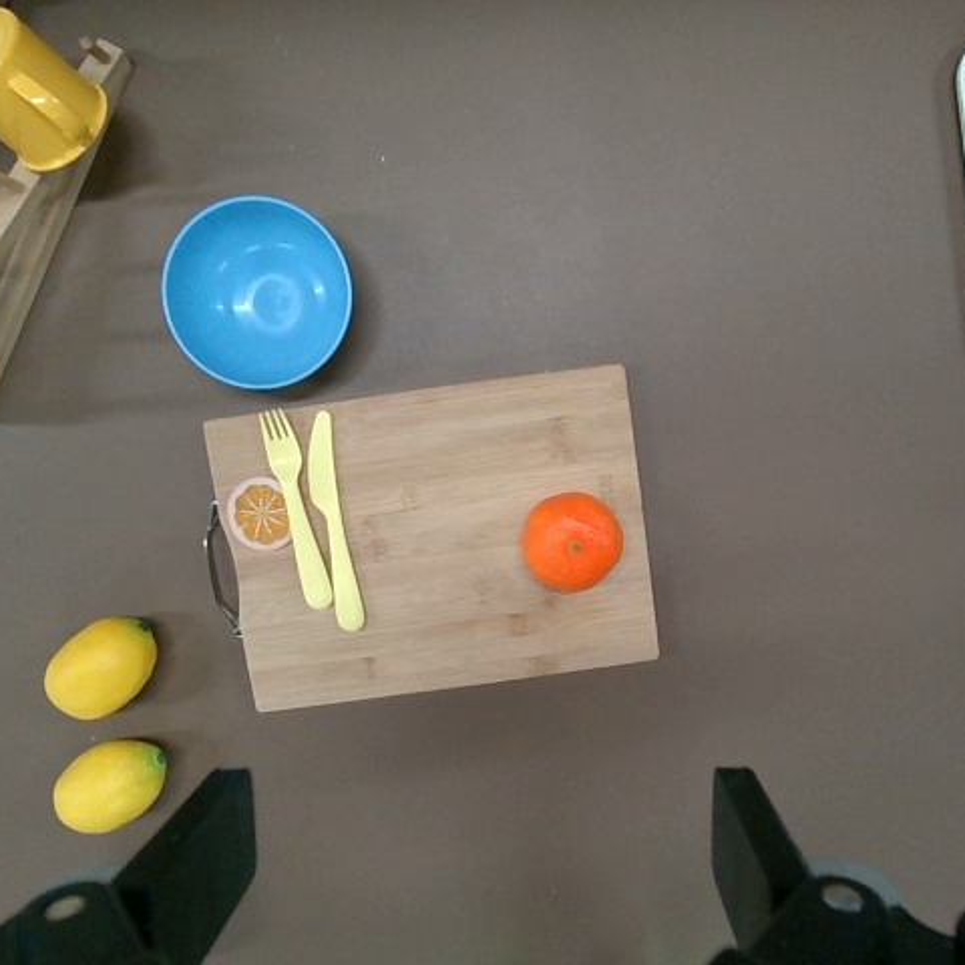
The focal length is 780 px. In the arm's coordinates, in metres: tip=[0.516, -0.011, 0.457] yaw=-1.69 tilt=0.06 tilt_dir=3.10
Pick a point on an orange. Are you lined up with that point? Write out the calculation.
Orange: at (571, 541)
Where the gripper would land: (519, 488)
Offset right in the picture ≈ 0.037 m
Offset up in the picture ≈ -0.031 m
Picture right, in the arm's axes = (cos(yaw), sin(yaw)) = (cos(-1.69), sin(-1.69)) = (-0.119, -0.993)
Picture up, in the arm's axes = (-sin(yaw), cos(yaw)) = (0.993, -0.119)
Move = offset right × picture right + offset up × picture up = 0.037 × (-0.119, -0.993) + (-0.031) × (0.993, -0.119) = (-0.035, -0.033) m
New position = tip + move = (0.516, -0.011) + (-0.035, -0.033) = (0.481, -0.044) m
Length of the move = √((-0.035)² + (-0.033)²) = 0.048 m
Lined up (within 0.02 m)? 0.048 ≥ 0.02, so no
